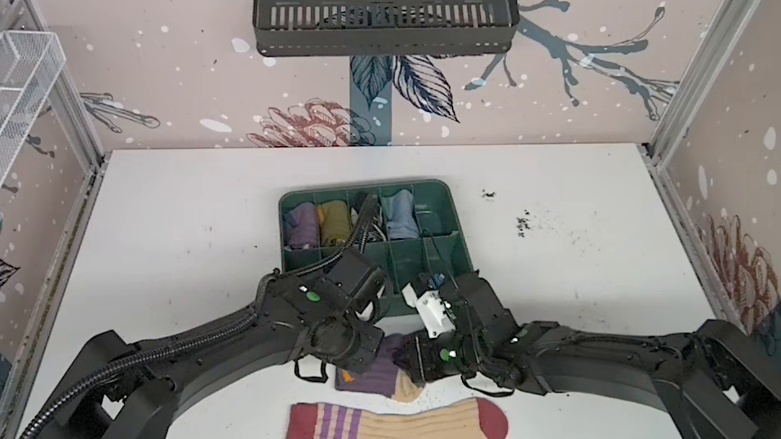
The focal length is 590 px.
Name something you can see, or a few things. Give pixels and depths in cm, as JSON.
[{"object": "rolled blue grey sock", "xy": [402, 223], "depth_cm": 102.1}, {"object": "black hanging wire basket", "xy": [364, 16], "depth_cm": 107.4}, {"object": "rolled purple sock", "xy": [306, 223], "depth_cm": 102.3}]
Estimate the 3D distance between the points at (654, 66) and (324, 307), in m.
0.854
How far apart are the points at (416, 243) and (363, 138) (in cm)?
32.5
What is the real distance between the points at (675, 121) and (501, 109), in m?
0.346
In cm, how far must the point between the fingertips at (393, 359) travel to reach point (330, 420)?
13.0
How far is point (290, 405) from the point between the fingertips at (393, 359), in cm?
16.8
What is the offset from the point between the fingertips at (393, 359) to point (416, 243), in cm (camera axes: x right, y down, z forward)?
4.8, -16.9, 10.8
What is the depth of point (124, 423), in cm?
44.6
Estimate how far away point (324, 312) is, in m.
0.635
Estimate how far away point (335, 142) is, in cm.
125.2
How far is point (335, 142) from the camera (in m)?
1.251
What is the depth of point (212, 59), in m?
1.110
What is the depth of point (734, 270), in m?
1.030
